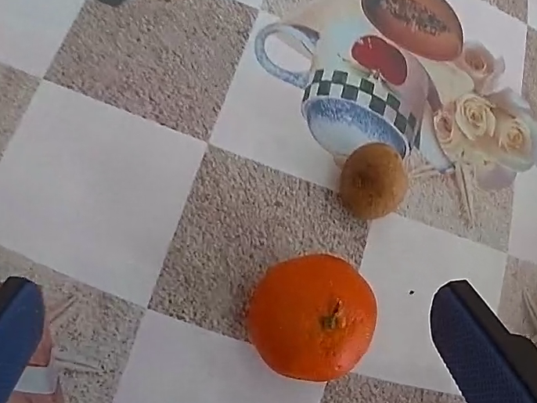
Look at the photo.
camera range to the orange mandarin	5.0 in.
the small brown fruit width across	1.0 in.
